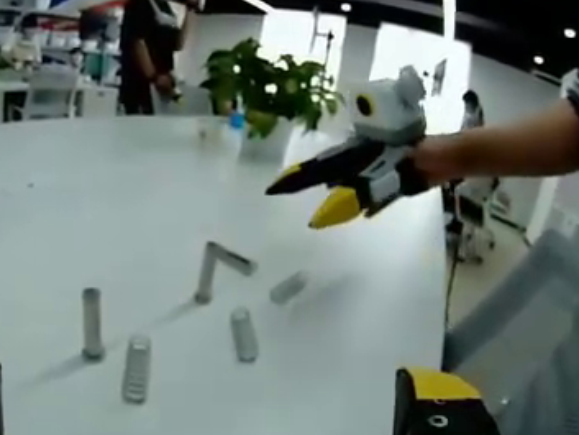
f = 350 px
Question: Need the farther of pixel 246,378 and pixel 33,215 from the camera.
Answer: Pixel 33,215

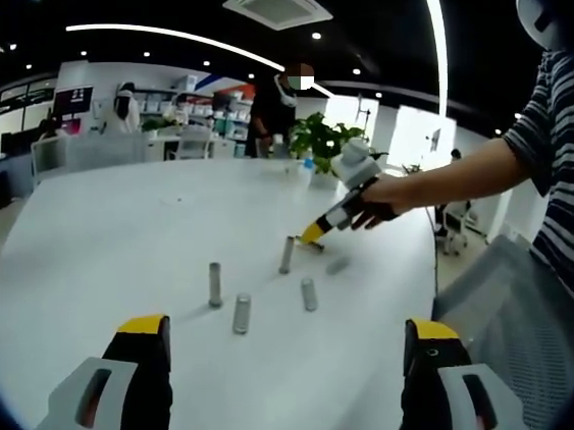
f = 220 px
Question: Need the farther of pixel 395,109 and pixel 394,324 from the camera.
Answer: Pixel 395,109

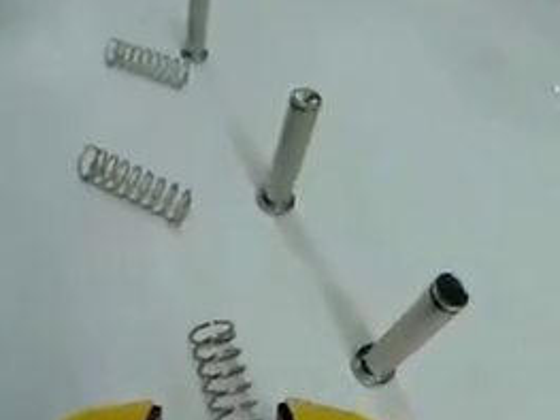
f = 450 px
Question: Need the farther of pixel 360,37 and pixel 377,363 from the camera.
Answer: Pixel 360,37

